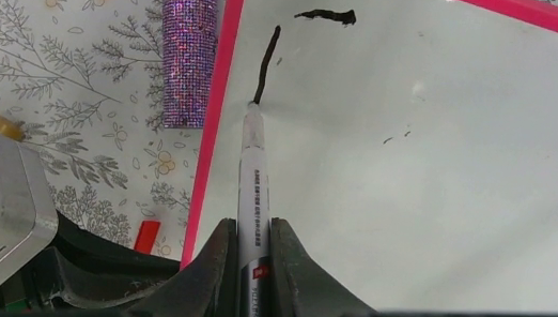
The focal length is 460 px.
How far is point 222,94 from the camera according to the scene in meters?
0.180

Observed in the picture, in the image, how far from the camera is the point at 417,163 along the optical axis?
196 mm

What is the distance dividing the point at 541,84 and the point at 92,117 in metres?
0.298

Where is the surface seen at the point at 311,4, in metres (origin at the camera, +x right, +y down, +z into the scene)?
(0.011, -0.052, 0.159)

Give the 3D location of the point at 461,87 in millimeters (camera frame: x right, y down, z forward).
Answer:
(67, -26, 175)

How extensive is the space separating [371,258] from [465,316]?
19.9cm

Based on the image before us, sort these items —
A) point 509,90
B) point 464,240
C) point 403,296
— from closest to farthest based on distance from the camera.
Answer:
point 509,90, point 464,240, point 403,296

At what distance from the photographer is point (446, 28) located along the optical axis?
6.41 inches

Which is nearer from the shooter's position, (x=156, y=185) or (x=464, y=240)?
(x=464, y=240)

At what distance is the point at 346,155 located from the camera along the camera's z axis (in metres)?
0.195

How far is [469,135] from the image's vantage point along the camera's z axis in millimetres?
187

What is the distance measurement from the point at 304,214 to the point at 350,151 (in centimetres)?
3.9

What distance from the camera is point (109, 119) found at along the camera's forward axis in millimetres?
351

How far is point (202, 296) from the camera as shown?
0.082 m

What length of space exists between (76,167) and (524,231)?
0.992 ft

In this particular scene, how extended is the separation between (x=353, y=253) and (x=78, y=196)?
23.0 cm

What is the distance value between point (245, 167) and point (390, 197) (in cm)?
9.0

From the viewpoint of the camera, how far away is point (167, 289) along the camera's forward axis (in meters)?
0.087

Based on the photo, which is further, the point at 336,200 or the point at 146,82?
the point at 146,82

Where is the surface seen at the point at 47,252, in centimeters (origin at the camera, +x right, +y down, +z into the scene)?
(-9.5, 3.8, 18.4)

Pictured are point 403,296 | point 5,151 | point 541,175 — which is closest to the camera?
point 5,151

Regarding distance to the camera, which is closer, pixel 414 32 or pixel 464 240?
pixel 414 32

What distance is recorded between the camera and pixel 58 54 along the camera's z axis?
0.350 m
